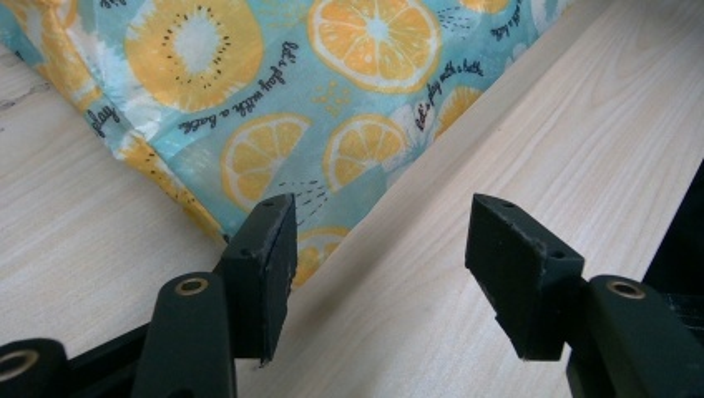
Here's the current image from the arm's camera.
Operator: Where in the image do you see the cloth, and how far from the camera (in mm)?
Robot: 332,108, 124 mm
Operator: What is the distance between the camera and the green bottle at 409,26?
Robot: This image doesn't seem to have a green bottle in it.
